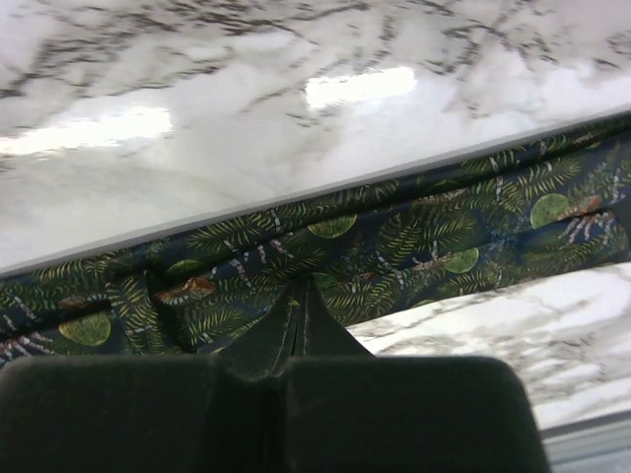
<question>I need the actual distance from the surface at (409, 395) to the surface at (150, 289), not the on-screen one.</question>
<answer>117mm.</answer>
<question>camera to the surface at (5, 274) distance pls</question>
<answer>127mm.</answer>
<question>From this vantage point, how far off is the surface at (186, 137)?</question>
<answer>109mm.</answer>
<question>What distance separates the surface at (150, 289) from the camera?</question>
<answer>129mm.</answer>
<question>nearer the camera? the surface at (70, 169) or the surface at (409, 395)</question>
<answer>The surface at (409, 395).</answer>
